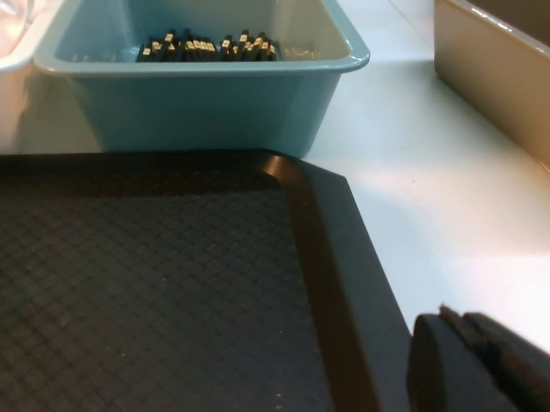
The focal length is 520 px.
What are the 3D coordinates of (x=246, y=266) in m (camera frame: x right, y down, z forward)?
(-0.018, 0.038, 0.322)

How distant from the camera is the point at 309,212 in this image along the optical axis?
356 mm

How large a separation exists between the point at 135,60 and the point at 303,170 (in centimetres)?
25.9

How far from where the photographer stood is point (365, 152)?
0.445 metres

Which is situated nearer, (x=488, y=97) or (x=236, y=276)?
(x=236, y=276)

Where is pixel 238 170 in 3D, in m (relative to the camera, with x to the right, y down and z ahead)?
(-0.028, -0.027, 0.399)

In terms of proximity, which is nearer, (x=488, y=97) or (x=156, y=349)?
(x=156, y=349)

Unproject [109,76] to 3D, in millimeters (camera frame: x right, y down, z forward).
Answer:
(-109, -85, 343)

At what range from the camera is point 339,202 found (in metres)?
0.354

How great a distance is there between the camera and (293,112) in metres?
0.394

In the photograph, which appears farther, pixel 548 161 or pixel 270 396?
pixel 548 161

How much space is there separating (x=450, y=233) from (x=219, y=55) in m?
0.290

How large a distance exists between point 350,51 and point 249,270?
173 millimetres

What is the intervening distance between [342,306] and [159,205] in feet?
0.508

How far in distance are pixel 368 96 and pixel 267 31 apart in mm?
139

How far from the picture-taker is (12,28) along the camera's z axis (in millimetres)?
413

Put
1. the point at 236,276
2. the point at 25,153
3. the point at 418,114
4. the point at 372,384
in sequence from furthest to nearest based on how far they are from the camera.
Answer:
the point at 418,114 → the point at 25,153 → the point at 236,276 → the point at 372,384

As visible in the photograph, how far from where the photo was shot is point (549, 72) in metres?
0.394

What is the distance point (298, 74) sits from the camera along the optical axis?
355 millimetres

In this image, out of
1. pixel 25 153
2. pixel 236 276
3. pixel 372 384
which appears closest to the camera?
pixel 372 384

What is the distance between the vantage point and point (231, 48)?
1.785 ft

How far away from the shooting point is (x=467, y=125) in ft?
1.600

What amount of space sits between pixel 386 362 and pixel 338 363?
0.080 feet
